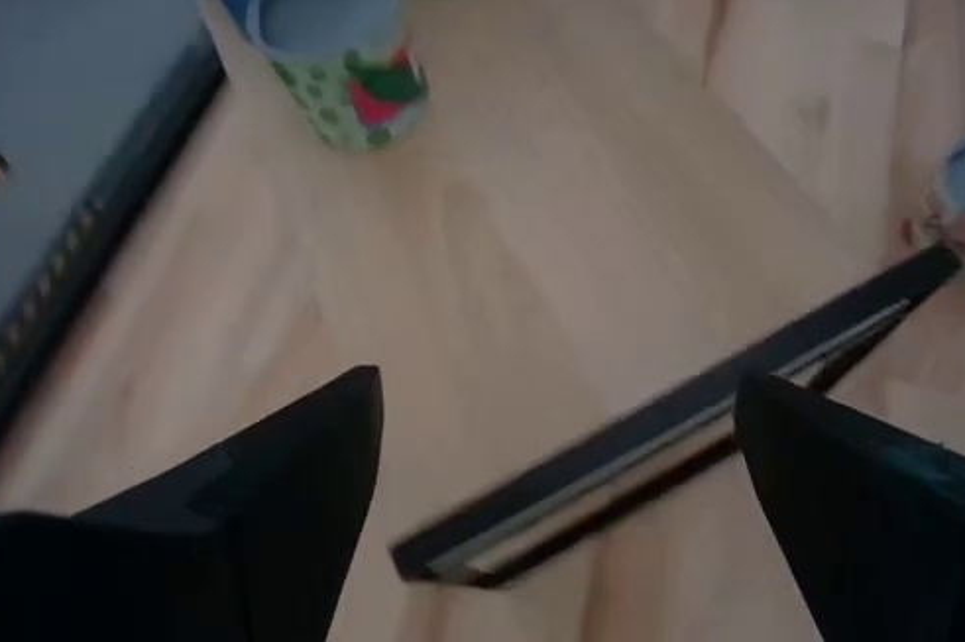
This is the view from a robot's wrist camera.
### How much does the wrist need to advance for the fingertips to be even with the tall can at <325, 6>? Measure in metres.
0.191

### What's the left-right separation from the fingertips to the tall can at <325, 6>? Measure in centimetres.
left: 9.0

